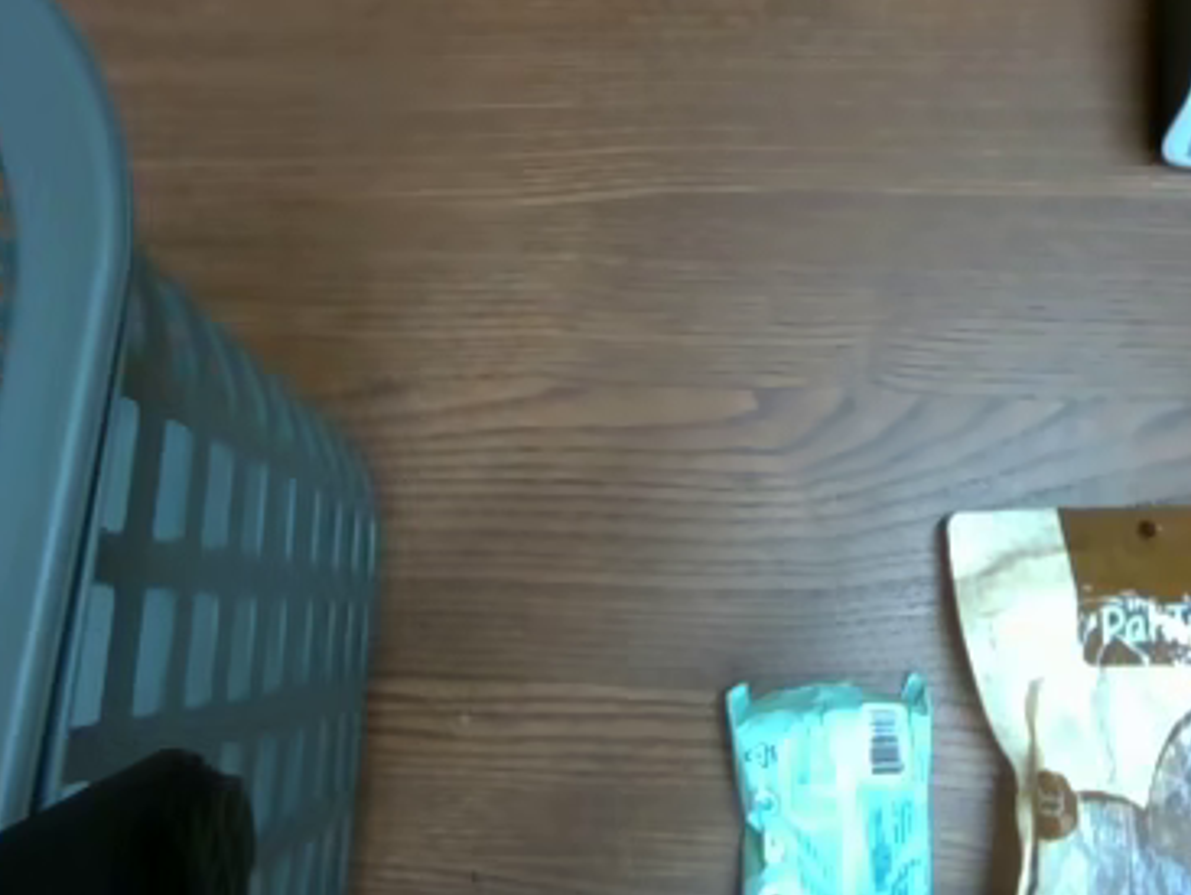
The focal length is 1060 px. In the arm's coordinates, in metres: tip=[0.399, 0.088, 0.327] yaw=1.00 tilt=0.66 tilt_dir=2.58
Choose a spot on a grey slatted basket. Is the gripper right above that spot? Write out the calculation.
Grey slatted basket: pixel (213, 603)
Spot straight below the gripper: (737, 697)
Gap right in the image ≈ -0.122 m
Gap up in the image ≈ 0.025 m
Image right, in the arm's axes = (cos(yaw), sin(yaw)) = (cos(1.00), sin(1.00)) = (0.540, 0.841)
Image up, in the arm's axes = (-sin(yaw), cos(yaw)) = (-0.841, 0.540)
Move = gap right * image right + gap up * image up = -0.122 * (0.540, 0.841) + 0.025 * (-0.841, 0.540) = (-0.087, -0.089) m
Target = tip + move = (0.399, 0.088) + (-0.087, -0.089) = (0.312, -0.001) m
Distance to move = sqrt((-0.087)^2 + (-0.089)^2) = 0.124 m
Lined up (within 0.02 m)? 0.124 >= 0.02, so no
